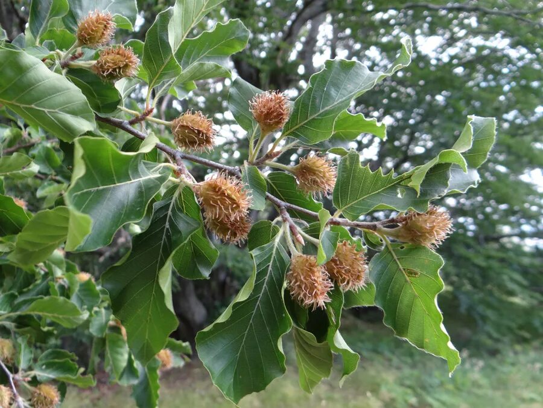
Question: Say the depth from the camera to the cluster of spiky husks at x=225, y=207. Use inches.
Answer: about 8.6in

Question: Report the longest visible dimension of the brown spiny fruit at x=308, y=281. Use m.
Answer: about 0.025m

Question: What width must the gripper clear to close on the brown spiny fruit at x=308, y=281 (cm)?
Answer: about 1.8cm

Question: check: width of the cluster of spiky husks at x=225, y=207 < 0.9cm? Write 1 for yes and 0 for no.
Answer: 0

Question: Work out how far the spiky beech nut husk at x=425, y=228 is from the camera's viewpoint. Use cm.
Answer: about 22.5cm

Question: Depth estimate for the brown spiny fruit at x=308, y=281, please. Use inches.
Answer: about 8.4in

